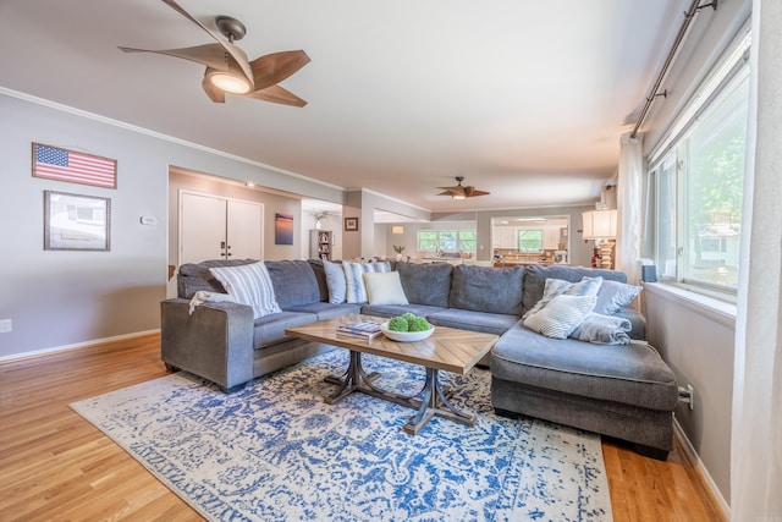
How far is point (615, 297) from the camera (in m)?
2.518
